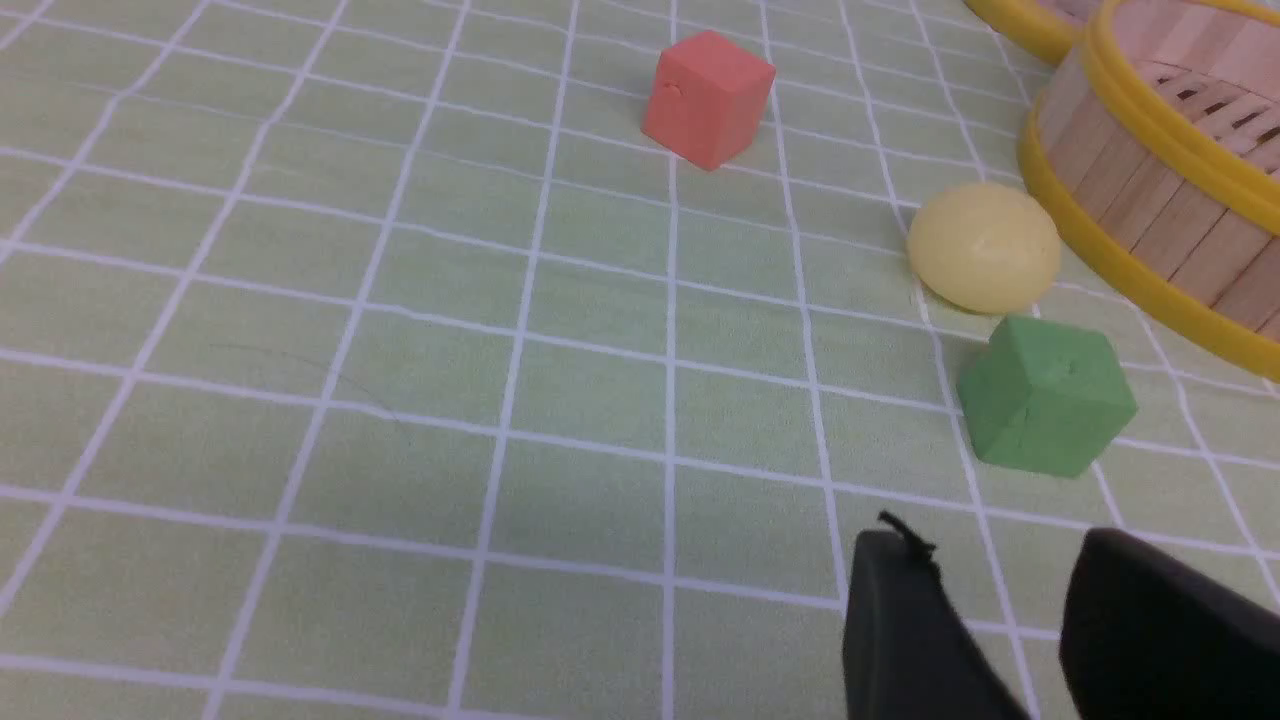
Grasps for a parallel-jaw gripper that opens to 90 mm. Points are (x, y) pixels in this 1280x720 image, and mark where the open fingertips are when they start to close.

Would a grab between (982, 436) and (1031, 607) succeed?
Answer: No

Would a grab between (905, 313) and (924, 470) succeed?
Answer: No

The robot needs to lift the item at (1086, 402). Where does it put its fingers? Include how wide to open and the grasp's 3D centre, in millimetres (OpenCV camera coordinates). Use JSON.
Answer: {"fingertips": [[973, 319], [1086, 525]], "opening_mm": 86, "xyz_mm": [124, 14, 297]}

